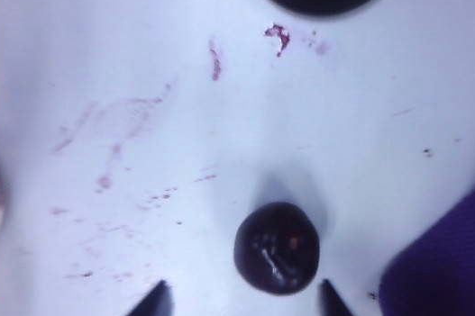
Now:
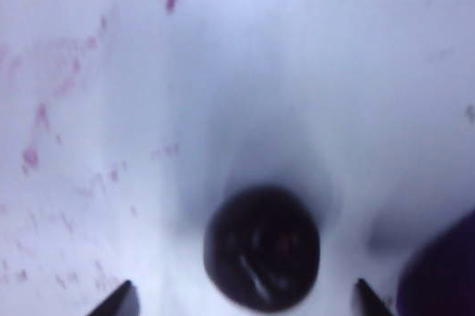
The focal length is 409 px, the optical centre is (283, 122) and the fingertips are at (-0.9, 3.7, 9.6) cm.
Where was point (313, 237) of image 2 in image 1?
[314, 240]
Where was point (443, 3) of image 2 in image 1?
[405, 75]
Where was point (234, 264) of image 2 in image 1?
[258, 257]
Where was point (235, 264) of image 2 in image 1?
[258, 257]
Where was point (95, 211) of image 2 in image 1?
[150, 222]
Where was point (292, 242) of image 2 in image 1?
[299, 243]
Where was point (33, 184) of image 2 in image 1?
[105, 202]
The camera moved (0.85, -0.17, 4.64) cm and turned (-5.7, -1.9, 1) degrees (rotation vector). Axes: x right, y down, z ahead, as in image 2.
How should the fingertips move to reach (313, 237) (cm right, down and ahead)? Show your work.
Same point in image 1: (314, 240)
Lens distortion: small
Without the rotation = (314, 240) rotated by (5.7, 1.9, -1) degrees = (328, 197)
Parallax in y = 197 − 237 = -40 px
Pixels from centre = 197 − 122 = 75 px
Depth = (focal length × move down − pixels from centre × move ahead) / parallax = (409 × (-0.17) − 75 × 4.64) / (-40) = (-69.53 − 348) / (-40) = -417.53 / (-40) = 10.4 cm
Right of the camera = (x − centre x) × depth / focal length = (313 − 283) × 10.4 / 409 = 0.8 cm
Down from the camera = (y − centre y) × depth / focal length = (237 − 122) × 10.4 / 409 = 2.9 cm
Offset = (right, down, depth) − fingertips = (0.8, 2.9, 10.4) − (-0.9, 3.7, 9.6) = (1.7, -0.8, 0.8) cm
Between the fingers? maybe
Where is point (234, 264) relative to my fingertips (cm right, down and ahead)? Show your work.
Same point in image 1: (258, 257)
Lens distortion: small
Without the rotation = (258, 257) rotated by (5.7, 1.9, -1) degrees = (274, 213)
Parallax in y = 213 − 264 = -51 px
Pixels from centre = 213 − 122 = 91 px
Depth = (focal length × move down − pixels from centre × move ahead) / parallax = (409 × (-0.17) − 91 × 4.64) / (-51) = (-69.53 − 422.24) / (-51) = -491.77 / (-51) = 9.6 cm
Right of the camera = (x − centre x) × depth / focal length = (234 − 283) × 9.6 / 409 = -1.2 cm
Down from the camera = (y − centre y) × depth / focal length = (264 − 122) × 9.6 / 409 = 3.3 cm
Offset = (right, down, depth) − fingertips = (-1.2, 3.3, 9.6) − (-0.9, 3.7, 9.6) = (-0.3, -0.4, 0.0) cm
Between the fingers? yes
